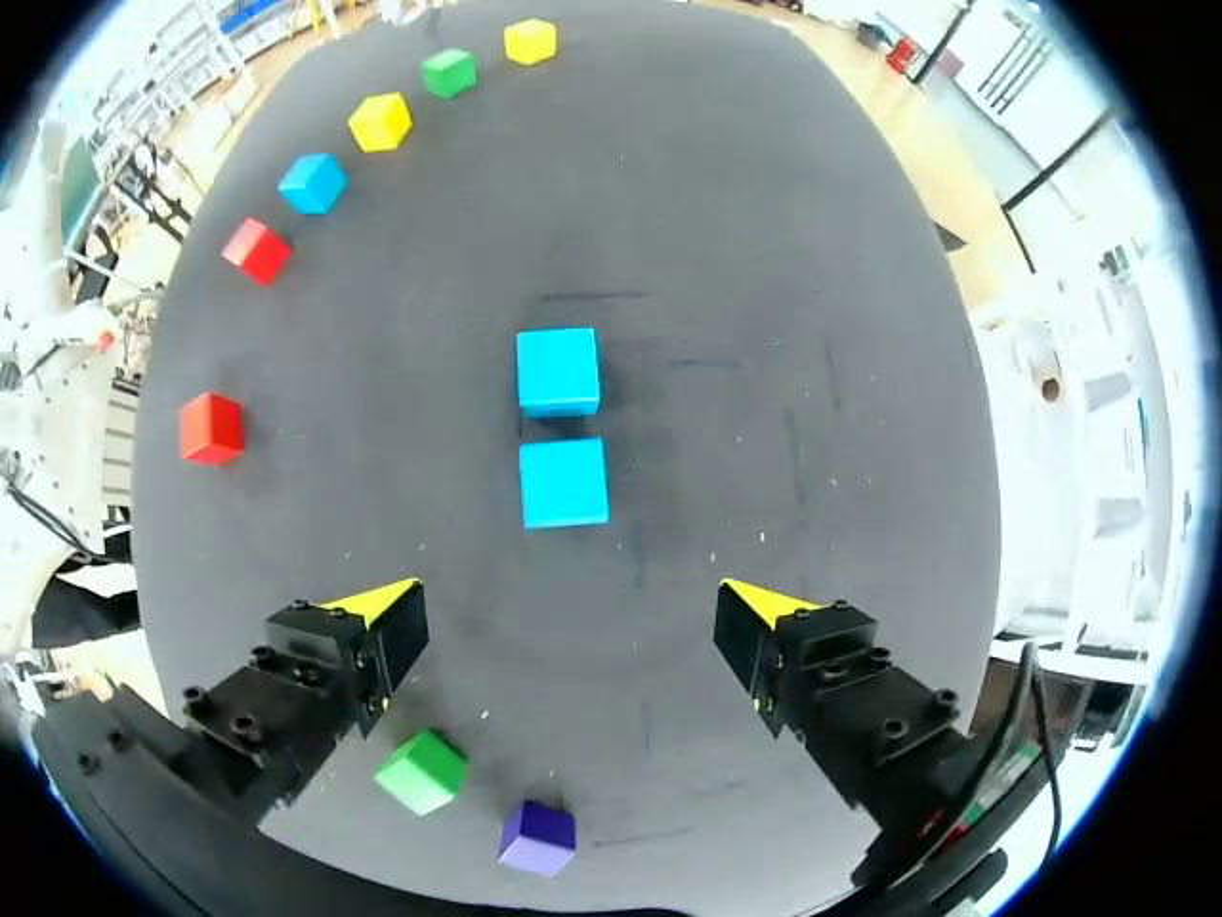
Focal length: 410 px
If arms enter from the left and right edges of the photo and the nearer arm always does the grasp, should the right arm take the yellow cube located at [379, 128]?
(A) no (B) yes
A
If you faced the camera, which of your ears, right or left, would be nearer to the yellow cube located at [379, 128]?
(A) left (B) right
B
